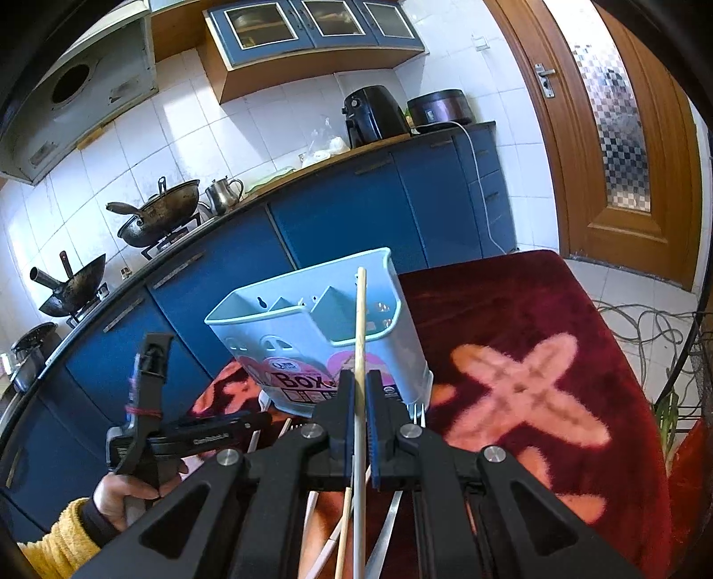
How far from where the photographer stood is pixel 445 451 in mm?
64

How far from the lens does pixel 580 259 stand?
42.99 inches

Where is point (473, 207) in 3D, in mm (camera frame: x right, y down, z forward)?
(530, -465, 1107)

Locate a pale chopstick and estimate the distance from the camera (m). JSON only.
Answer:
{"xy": [360, 338], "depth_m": 0.135}

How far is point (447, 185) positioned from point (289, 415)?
1034 mm

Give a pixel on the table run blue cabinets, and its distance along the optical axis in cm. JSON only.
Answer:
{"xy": [356, 214], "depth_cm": 80.6}

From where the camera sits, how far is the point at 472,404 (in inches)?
8.37

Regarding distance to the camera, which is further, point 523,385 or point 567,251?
point 567,251

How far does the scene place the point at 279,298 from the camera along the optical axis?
271 mm

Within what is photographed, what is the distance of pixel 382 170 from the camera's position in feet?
2.666

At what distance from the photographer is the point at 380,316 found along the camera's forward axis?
24.4 centimetres

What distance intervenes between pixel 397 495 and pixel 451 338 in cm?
18.4

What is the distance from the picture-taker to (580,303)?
0.794 feet

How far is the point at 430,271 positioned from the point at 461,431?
303 millimetres

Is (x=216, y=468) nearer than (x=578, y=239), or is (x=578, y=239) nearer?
(x=216, y=468)

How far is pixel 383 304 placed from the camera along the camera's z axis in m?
0.234

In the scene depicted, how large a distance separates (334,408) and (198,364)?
2.350 feet

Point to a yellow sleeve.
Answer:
(58, 548)

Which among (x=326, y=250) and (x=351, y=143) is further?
(x=351, y=143)

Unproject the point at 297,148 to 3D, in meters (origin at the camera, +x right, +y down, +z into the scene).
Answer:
(-0.284, -0.755, 1.105)

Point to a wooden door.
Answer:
[619,133]
